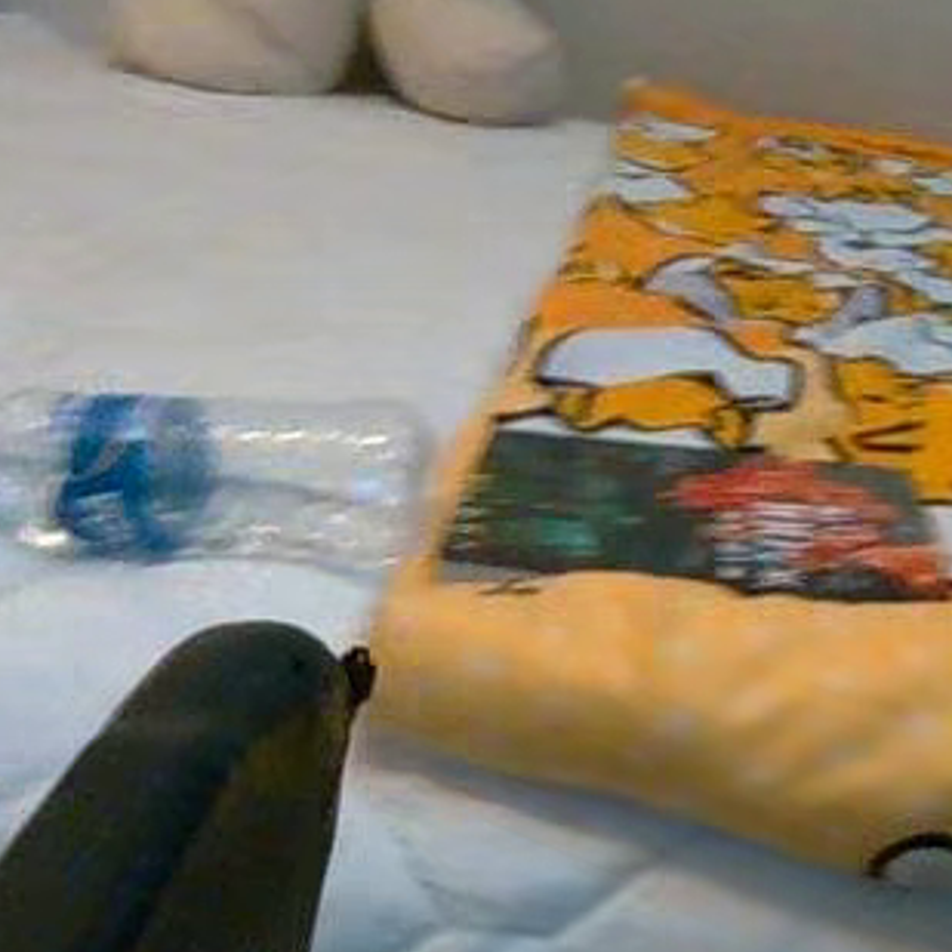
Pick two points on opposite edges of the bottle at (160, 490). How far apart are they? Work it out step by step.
Physical size: about 6.2 cm
Edges: (157, 557), (166, 398)
Size in pixels = sqrt((166 - 157)^2 + (557 - 398)^2) = 159 px
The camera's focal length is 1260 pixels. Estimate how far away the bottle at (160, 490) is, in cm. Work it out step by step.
Depth = focal length * physical size / size in pixels = 1260 * 6.2 / 159 = 49.1 cm
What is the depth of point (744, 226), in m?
0.994
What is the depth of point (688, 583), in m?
0.419
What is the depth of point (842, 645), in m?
0.383
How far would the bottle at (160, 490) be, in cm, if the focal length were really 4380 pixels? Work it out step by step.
Depth = focal length * physical size / size in pixels = 4380 * 6.2 / 159 = 170.8 cm
